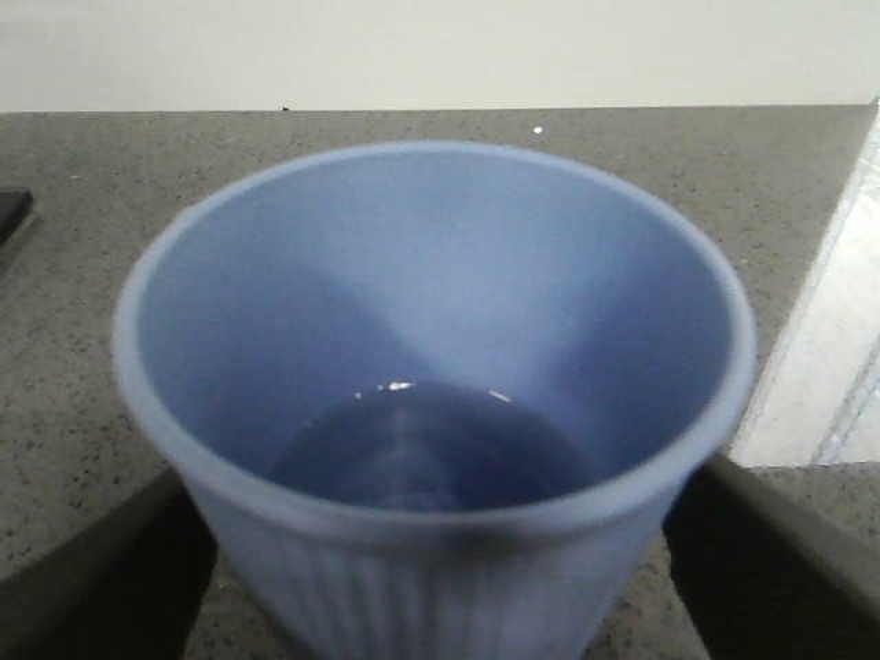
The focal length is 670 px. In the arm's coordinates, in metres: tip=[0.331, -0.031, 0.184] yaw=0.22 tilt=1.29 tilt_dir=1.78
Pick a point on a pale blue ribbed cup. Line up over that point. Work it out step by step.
Pale blue ribbed cup: at (514, 271)
Going straight down, the gripper lands at: (449, 526)
Error right in the image ≈ 0.013 m
Error up in the image ≈ 0.031 m
Image right, in the arm's axes = (cos(yaw), sin(yaw)) = (cos(0.22), sin(0.22)) = (0.976, 0.218)
Image up, in the arm's axes = (-sin(yaw), cos(yaw)) = (-0.218, 0.976)
Move = error right · image right + error up · image up = 0.013 · (0.976, 0.218) + 0.031 · (-0.218, 0.976) = (0.006, 0.033) m
New position = tip + move = (0.331, -0.031) + (0.006, 0.033) = (0.337, 0.002) m
Length of the move = √(0.006² + 0.033²) = 0.034 m
Lined up to begin with (within 0.02 m)? 0.034 ≥ 0.02, so no
